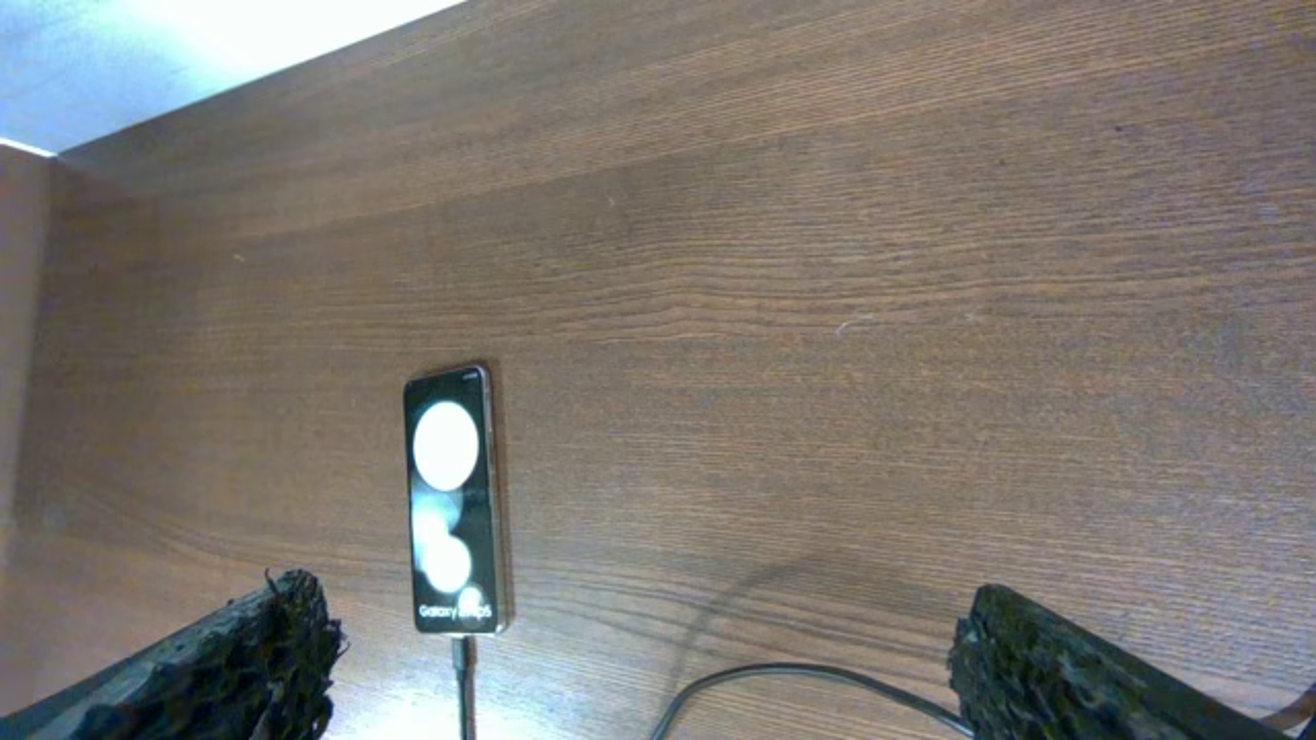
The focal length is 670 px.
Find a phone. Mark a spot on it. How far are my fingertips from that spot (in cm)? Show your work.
Where the fingertips would meet: pixel (650, 612), depth: about 9.5 cm
Phone: pixel (459, 586), depth: about 41.2 cm
Forward = object depth - fingertip depth = 41.2 - 9.5 = 31.7 cm
Right of the fingertips: about -11.9 cm
Down from the fingertips: about 10.1 cm
Distance = sqrt(forward^2 + right^2 + down^2) = sqrt(31.7^2 + (-11.9)^2 + 10.1^2) = 35.3 cm
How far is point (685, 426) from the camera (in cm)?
36.1
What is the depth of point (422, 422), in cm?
44.2
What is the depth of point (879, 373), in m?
0.32
